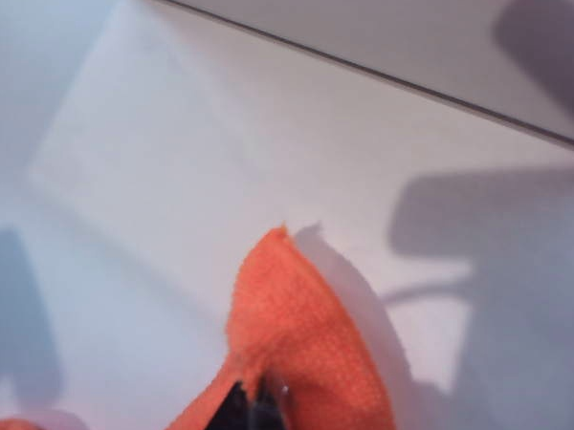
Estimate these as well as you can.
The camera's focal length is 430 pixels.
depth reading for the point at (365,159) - 13.8 centimeters
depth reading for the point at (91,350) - 16.6 centimeters
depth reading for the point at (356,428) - 9.9 centimeters
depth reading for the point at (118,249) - 17.0 centimeters
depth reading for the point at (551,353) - 11.0 centimeters
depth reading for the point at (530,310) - 11.4 centimeters
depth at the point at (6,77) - 21.2 centimeters
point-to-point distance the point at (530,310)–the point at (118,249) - 14.1 centimeters
